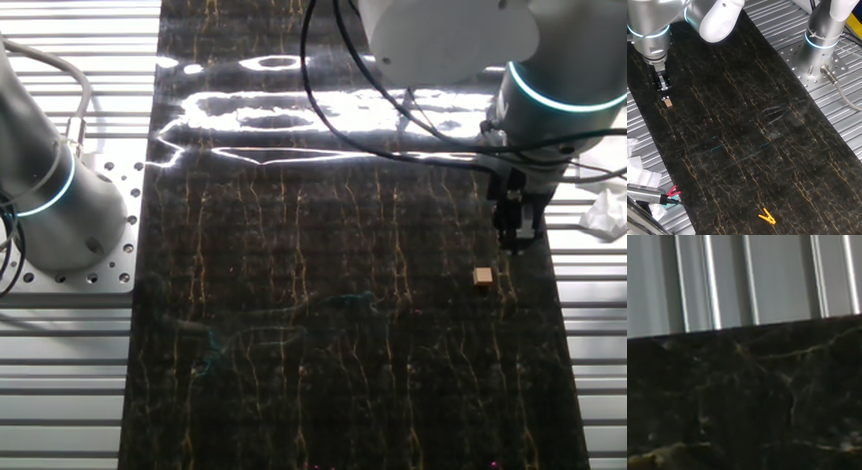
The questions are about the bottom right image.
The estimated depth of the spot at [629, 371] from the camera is 0.38 metres.
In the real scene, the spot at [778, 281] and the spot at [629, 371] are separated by 0.10 metres, point to point.
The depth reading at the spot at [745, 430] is 0.39 metres.
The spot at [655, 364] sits 0.38 metres from the camera.
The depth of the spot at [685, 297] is 0.39 metres.
